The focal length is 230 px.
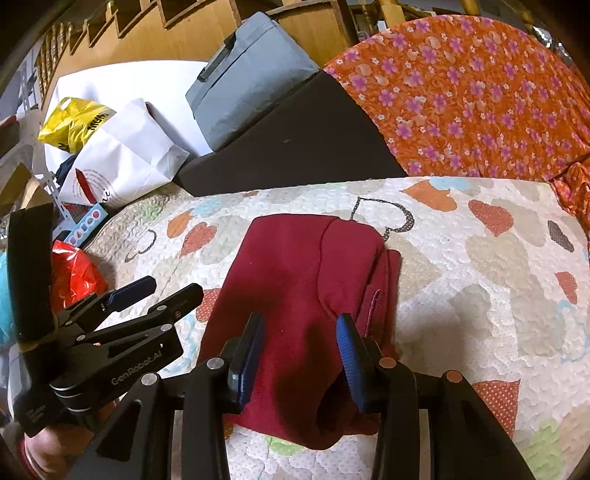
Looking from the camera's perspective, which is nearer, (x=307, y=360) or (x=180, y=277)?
(x=307, y=360)

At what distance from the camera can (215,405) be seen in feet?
0.19

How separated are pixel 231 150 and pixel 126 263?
399 mm

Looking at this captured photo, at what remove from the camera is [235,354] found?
8.4 centimetres

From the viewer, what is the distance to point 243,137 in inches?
19.45

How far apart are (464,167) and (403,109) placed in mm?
183

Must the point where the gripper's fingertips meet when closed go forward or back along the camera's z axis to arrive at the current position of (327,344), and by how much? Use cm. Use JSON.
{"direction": "forward", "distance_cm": 3.7}

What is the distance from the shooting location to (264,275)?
0.826 ft

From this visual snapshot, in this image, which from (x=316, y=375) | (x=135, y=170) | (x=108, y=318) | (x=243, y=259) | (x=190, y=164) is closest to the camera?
(x=316, y=375)

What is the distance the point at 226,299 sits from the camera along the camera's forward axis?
24.9cm

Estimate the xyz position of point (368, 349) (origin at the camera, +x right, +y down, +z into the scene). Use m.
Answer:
(0.030, 0.037, 0.088)

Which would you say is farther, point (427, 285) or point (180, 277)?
point (180, 277)

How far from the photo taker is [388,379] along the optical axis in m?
0.07

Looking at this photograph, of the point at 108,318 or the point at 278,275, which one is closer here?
the point at 278,275

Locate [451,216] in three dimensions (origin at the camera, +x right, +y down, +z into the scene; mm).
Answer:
(250, -71, 302)

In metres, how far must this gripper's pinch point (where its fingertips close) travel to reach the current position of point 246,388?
0.06

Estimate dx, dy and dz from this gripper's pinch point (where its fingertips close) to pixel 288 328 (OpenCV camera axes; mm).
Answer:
(-8, 19, 55)

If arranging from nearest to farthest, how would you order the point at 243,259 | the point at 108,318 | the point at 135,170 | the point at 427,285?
the point at 427,285, the point at 243,259, the point at 108,318, the point at 135,170

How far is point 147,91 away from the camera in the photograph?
0.53 m

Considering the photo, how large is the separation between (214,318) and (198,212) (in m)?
0.38

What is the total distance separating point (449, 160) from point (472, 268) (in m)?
0.28

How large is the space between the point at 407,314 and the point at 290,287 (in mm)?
131

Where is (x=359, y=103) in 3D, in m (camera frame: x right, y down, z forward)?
(0.122, -0.306, 0.354)

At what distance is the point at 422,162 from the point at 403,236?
22.8cm

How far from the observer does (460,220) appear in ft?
0.96

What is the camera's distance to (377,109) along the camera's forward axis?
13.89 inches

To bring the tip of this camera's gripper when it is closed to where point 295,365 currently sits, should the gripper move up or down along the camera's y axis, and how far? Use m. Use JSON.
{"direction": "down", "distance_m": 0.040}
